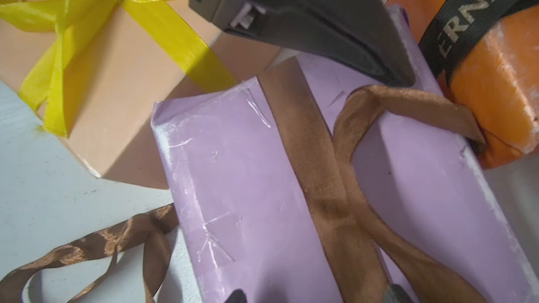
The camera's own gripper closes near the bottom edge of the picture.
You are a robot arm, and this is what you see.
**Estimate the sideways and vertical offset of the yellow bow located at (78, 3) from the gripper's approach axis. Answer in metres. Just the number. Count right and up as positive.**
[-0.123, 0.095]

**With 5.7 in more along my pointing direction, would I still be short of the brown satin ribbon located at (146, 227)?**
no

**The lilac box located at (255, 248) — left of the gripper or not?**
yes

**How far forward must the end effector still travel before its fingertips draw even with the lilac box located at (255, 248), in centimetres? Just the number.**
1.3

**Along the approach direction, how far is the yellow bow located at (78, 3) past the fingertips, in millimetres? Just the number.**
101

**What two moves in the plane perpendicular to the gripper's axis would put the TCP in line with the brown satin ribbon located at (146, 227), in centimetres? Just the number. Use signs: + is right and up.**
[-11.0, -4.1]

